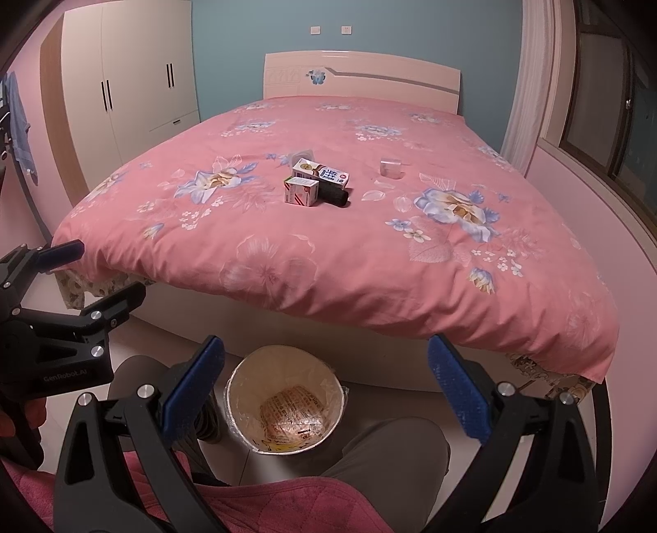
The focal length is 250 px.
Q1. how far is it point (398, 403) to point (364, 152)
a. 0.820m
b. 1.388m
A1. a.

Q2. Is point (398, 403) nearer the camera than point (420, 102) is?
a. Yes
b. No
A2. a.

Q3. Estimate the distance from the camera to point (318, 270).
a. 0.170m
b. 0.356m
A3. b.

